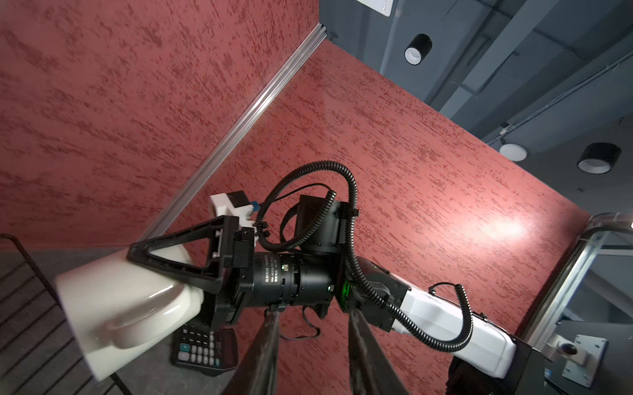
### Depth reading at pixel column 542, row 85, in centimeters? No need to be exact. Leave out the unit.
220

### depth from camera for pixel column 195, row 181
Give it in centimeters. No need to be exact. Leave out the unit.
74

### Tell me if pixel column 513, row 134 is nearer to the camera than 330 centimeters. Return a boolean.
true

